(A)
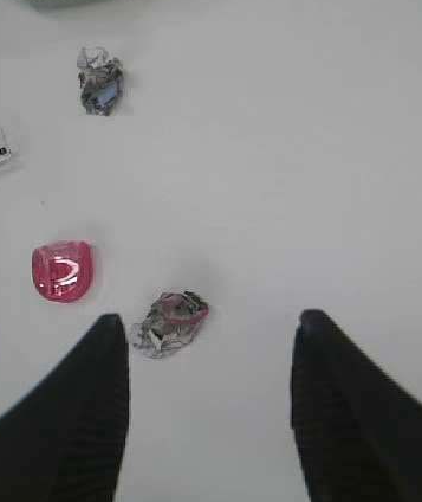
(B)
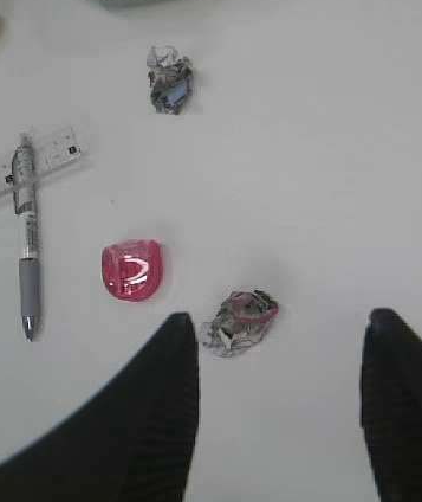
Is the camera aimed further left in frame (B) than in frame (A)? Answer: yes
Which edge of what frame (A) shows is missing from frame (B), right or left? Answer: right
